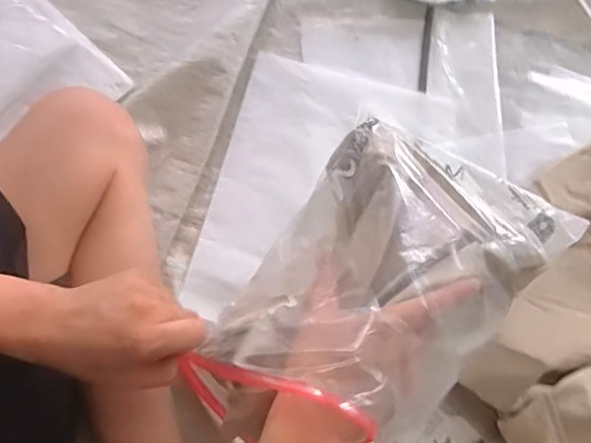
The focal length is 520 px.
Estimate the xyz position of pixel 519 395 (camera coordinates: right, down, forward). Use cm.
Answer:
(24.3, 18.9, 57.0)

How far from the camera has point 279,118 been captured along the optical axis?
71.7 cm

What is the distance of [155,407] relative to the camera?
0.545 m

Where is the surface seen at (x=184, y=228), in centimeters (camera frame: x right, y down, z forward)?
(-14.1, 0.8, 65.4)

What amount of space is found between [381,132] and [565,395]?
0.355 m

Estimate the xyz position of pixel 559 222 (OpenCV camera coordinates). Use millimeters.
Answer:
(267, 0, 529)

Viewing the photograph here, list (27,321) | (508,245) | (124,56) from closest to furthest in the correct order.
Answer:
(27,321), (508,245), (124,56)

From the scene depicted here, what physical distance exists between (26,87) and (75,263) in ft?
1.049

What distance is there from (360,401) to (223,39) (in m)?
0.519

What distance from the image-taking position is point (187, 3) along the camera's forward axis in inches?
29.75

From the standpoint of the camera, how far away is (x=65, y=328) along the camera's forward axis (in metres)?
0.414

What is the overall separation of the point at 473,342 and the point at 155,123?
46.7 cm

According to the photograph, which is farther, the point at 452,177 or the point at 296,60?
the point at 296,60

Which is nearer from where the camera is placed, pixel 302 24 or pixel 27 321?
pixel 27 321

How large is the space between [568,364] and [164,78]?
0.605 m

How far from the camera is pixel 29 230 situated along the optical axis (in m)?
0.489

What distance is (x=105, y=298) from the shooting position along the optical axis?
0.429 meters

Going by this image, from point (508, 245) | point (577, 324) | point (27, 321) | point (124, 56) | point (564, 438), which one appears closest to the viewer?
point (27, 321)

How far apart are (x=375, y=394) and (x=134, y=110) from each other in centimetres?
47.5

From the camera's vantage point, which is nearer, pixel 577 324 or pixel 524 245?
pixel 524 245

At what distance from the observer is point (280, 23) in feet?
2.523

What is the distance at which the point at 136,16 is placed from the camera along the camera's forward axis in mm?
745

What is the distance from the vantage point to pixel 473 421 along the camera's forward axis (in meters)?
0.607
